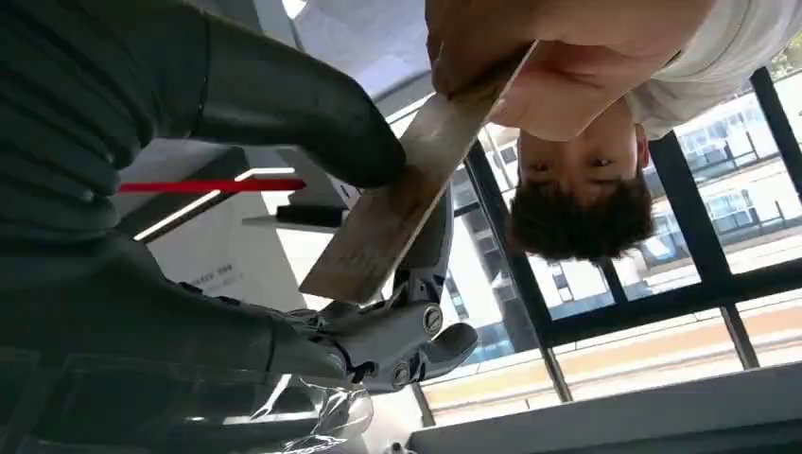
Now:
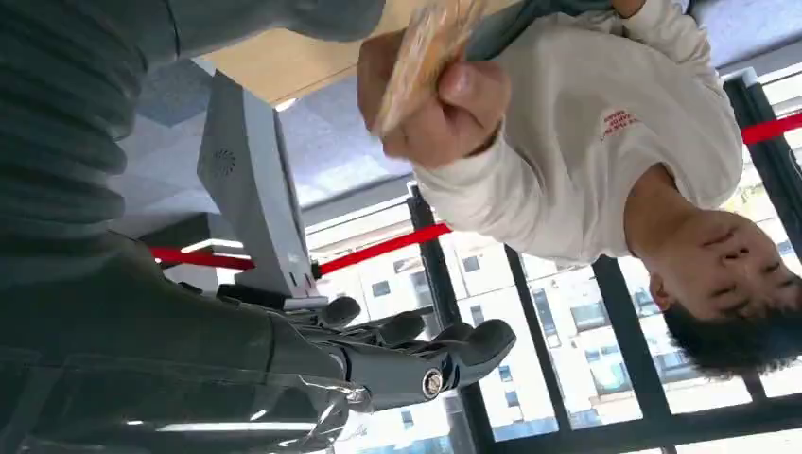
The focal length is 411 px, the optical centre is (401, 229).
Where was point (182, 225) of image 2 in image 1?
[220, 160]
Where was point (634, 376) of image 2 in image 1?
[690, 243]
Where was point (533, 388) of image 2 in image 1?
[580, 270]
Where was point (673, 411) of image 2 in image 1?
[734, 272]
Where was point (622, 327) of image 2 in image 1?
[677, 197]
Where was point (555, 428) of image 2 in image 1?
[610, 302]
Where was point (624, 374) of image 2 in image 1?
[680, 242]
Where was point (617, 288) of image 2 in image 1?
[670, 156]
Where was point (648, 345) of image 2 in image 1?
[707, 210]
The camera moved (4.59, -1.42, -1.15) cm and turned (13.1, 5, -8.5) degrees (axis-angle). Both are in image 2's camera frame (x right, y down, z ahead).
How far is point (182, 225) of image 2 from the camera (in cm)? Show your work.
Match in image 1: (220, 160)
Lens distortion: small
Corrected for the turn = (220, 160) rotated by (-13.1, -5, 8.5) degrees = (185, 224)
Shift in x = 185 - 182 = 3 px, too small to triangulate
Estimated depth ≈ 341.9 cm
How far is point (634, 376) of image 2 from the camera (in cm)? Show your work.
Match in image 1: (690, 243)
Lens distortion: small
Corrected for the turn = (690, 243) rotated by (-13.1, -5, 8.5) degrees = (639, 376)
Shift in x = 639 - 634 = 5 px, too small to triangulate
Estimated depth ≈ 309.1 cm
